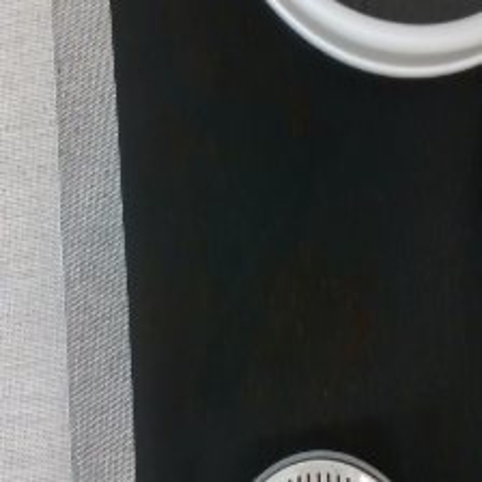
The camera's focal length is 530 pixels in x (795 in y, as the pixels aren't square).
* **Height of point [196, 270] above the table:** 0.0 inches
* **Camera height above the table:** 13.8 inches
